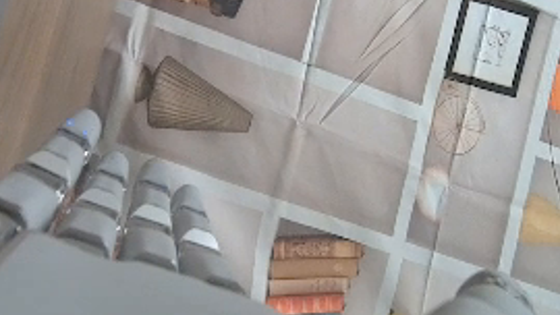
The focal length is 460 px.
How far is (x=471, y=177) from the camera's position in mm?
597

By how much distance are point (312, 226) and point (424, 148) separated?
16.2 centimetres

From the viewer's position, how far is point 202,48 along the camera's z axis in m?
0.52

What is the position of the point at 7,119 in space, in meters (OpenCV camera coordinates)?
(-0.168, -0.022, 0.261)

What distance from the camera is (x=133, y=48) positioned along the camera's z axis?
1.651 feet

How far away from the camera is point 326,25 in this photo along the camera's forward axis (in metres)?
0.56

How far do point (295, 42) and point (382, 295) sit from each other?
29.4cm

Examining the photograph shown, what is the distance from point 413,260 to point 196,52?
0.34 m

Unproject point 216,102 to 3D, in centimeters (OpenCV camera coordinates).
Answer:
(-7.6, -5.8, 52.5)

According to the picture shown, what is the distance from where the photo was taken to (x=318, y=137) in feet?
1.81

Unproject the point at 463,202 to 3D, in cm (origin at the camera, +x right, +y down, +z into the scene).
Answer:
(21.5, 5.0, 59.4)

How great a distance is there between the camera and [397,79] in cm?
57.7

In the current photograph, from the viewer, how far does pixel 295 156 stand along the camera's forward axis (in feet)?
1.79

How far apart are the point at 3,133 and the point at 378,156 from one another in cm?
41.9

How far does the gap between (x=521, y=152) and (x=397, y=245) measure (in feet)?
0.62

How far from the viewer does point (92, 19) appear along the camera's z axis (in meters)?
0.41

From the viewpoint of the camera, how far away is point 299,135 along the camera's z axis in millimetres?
548
